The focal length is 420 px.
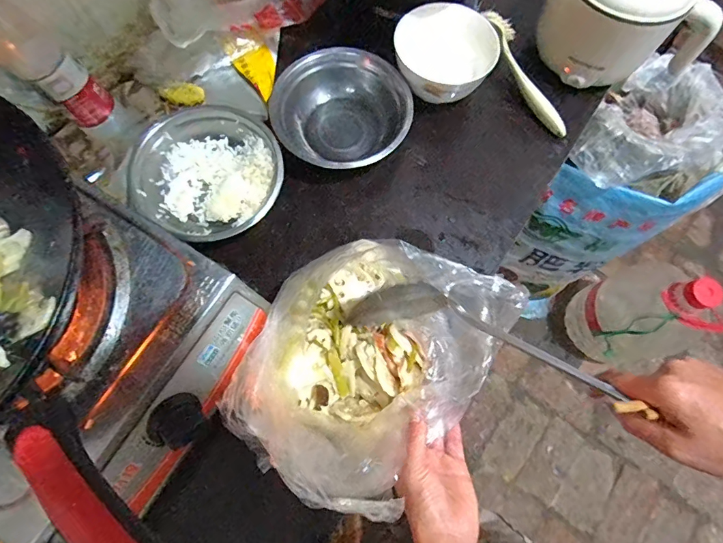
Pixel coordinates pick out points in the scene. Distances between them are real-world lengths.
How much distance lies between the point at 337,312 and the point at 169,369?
177mm

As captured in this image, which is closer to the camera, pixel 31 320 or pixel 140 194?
pixel 31 320

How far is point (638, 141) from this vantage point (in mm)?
651

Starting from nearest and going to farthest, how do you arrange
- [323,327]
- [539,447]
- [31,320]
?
[31,320] < [323,327] < [539,447]

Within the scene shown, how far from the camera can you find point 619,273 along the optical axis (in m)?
1.285

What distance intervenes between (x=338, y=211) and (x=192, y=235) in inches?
7.23

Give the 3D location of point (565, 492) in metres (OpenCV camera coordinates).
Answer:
(0.543, 0.590, 1.123)

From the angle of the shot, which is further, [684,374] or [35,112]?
[35,112]

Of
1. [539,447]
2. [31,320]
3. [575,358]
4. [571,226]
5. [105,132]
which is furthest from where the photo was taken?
[575,358]

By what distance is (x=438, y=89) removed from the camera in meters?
0.555

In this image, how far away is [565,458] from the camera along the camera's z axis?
1.130 metres

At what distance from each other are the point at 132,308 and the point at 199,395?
109 millimetres

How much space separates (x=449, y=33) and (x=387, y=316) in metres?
0.535

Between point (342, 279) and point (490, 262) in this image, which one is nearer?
point (342, 279)

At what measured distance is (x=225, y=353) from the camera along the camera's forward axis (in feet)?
1.423

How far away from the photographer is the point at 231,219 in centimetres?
54.0

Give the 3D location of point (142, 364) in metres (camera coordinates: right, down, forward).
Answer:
(-0.204, 0.087, 0.392)

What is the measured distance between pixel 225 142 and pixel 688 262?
5.003 ft

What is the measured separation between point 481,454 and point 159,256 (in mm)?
1065

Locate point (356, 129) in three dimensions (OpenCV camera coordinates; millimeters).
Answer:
(-7, -199, 591)

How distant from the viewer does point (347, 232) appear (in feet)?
1.809

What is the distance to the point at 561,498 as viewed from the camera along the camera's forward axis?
44.23 inches

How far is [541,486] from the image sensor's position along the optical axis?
3.730 ft
